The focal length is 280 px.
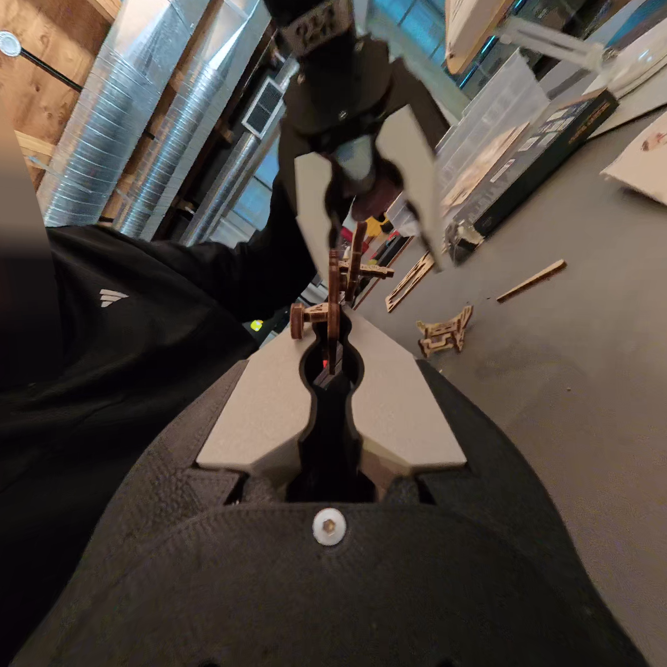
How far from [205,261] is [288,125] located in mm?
266

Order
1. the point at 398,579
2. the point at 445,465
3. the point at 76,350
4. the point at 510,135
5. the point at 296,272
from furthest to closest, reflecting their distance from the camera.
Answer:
the point at 510,135 → the point at 296,272 → the point at 76,350 → the point at 445,465 → the point at 398,579

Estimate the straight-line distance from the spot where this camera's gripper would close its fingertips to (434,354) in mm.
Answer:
168

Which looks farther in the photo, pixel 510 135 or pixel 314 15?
pixel 510 135

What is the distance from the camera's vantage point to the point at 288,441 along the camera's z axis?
0.068m

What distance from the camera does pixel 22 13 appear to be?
1.917 m

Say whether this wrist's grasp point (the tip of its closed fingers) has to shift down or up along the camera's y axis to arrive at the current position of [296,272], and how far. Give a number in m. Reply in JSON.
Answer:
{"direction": "up", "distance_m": 0.073}

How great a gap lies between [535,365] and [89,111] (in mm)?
3305

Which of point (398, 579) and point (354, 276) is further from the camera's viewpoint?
point (354, 276)

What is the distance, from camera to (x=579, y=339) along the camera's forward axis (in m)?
0.158

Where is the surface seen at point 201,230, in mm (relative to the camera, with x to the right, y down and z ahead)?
(-2163, -1691, 4578)

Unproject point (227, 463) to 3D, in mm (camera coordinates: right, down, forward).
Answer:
(-24, 29, 63)

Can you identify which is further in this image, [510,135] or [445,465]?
[510,135]

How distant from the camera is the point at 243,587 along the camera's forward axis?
0.042m

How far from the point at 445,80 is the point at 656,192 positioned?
587.6 cm

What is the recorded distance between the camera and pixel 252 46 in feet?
9.488

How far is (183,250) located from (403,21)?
20.296 ft

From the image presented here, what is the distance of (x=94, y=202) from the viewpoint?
101.53 inches

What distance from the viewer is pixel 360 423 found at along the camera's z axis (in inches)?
2.88

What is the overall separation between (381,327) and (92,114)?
3.038 metres

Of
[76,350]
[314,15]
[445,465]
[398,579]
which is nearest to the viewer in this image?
[398,579]

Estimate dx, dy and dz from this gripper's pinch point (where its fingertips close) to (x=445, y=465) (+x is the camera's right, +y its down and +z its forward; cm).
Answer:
(2.5, 4.5, -8.9)

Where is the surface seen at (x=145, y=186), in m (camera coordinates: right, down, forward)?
(-2.020, -1.583, 3.010)

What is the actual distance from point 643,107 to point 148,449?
1.363ft

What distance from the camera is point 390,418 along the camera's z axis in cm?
7.4

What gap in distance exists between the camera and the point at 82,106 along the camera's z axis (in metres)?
2.161

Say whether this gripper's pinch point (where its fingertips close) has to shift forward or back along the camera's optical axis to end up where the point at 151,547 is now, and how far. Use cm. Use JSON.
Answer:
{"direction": "back", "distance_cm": 10.6}
